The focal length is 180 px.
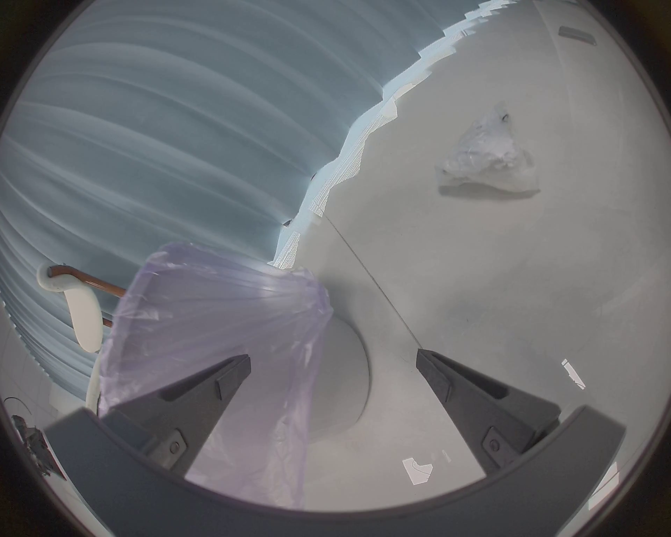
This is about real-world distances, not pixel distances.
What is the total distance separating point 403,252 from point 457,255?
7.0cm

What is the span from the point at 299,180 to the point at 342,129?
0.646 feet

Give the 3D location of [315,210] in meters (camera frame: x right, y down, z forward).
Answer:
(-0.053, -0.163, 0.495)

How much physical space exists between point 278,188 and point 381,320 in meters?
0.446

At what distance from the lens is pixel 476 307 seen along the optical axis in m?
0.134

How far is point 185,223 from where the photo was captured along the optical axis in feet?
1.389

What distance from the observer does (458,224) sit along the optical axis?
170 millimetres

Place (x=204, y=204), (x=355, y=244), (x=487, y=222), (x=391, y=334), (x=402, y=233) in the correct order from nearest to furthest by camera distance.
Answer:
(x=487, y=222), (x=391, y=334), (x=402, y=233), (x=355, y=244), (x=204, y=204)

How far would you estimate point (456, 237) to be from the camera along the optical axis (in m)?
0.168

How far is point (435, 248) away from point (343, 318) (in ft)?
0.538

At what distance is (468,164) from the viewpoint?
0.129 m

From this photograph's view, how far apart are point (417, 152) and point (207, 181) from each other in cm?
54.4

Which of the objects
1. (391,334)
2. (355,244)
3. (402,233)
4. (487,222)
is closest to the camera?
(487,222)

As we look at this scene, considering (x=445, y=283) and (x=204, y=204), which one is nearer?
(x=445, y=283)

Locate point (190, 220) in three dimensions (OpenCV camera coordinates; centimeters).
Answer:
(-40.9, -13.7, 42.1)

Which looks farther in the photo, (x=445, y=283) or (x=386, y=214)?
(x=386, y=214)

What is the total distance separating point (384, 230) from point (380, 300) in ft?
0.342

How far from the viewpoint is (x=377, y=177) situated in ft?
1.031

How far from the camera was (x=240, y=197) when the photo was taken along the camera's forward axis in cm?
49.1

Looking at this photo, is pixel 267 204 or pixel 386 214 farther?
pixel 267 204

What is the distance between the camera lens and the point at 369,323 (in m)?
0.226

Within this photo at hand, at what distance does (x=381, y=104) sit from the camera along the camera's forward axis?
1.315 feet

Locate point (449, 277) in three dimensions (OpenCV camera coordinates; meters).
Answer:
(0.116, 0.009, 0.163)
